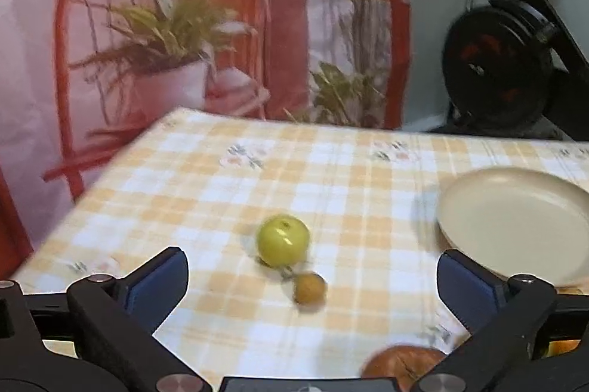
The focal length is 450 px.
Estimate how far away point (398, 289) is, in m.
0.364
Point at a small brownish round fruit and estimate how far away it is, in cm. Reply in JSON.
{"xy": [309, 288], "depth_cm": 34.2}
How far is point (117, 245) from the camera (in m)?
0.409
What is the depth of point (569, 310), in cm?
8.4
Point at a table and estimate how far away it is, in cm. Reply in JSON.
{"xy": [213, 175], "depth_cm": 53.0}
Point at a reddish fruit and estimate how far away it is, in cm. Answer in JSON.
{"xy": [401, 363], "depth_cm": 23.6}
